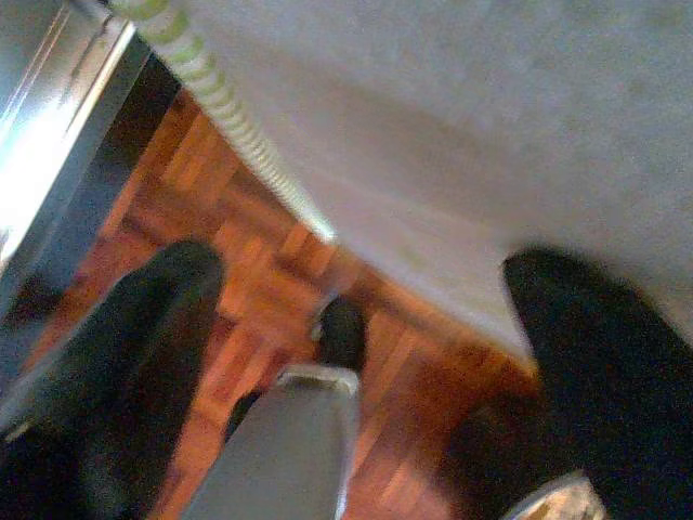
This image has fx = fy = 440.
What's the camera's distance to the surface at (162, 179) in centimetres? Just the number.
68.2
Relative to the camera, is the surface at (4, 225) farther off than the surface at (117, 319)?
Yes.
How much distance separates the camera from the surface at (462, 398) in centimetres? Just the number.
63.4
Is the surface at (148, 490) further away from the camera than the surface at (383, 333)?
No.
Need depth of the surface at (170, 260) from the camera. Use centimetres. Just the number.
8.6
